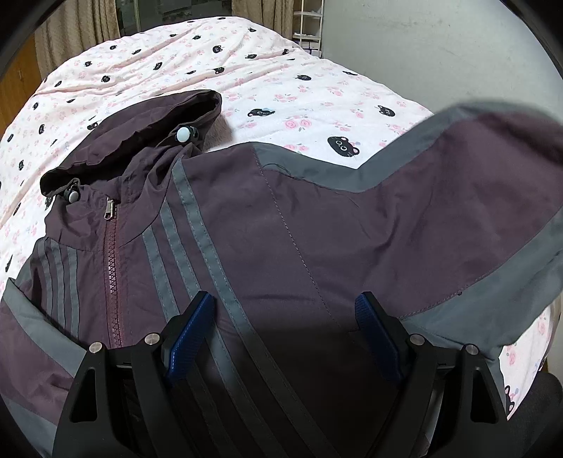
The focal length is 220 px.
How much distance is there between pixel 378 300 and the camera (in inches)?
4.03

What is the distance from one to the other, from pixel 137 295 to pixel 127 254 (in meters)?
0.03

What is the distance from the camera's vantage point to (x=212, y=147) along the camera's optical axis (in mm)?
184

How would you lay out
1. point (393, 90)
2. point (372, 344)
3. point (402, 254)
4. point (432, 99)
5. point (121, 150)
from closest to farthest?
point (372, 344)
point (402, 254)
point (121, 150)
point (432, 99)
point (393, 90)

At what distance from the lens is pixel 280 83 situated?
28.5 cm

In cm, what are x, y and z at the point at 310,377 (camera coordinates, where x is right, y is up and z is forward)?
(1.3, -6.4, 8.5)

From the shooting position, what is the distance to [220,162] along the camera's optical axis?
0.441ft

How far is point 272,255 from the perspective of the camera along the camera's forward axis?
11.5 cm

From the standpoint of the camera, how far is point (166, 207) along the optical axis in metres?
0.13

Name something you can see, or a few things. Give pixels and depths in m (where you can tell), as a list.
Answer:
- dark purple hooded jacket (267, 225): 0.126 m
- zipper (113, 267): 0.109 m
- pink sheet (281, 81): 0.293 m
- white shelf rack (310, 25)

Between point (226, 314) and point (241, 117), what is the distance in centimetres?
21.5

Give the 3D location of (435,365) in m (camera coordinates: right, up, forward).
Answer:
(0.052, -0.043, 0.050)

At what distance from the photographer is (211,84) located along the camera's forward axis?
1.044 ft

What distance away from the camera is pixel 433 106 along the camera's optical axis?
2.452 ft

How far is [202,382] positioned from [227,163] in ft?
0.43

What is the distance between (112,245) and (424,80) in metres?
1.32

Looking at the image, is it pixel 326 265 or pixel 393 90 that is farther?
pixel 393 90

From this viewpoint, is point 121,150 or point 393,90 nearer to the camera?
point 121,150
